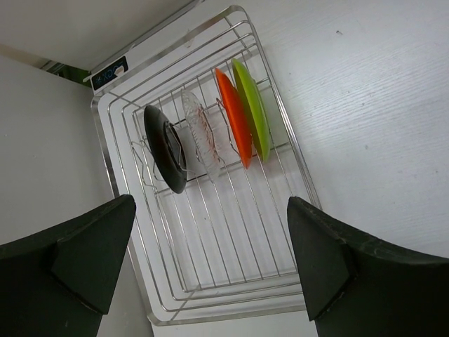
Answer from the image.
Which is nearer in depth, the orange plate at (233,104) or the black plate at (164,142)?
The nearer one is the orange plate.
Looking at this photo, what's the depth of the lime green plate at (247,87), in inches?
The depth is 12.6 inches.
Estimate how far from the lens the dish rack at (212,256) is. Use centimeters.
50.7 centimeters or so.
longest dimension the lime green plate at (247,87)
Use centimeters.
It's about 12.3 centimeters long.
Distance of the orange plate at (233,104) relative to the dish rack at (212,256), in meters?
Around 0.297 meters.
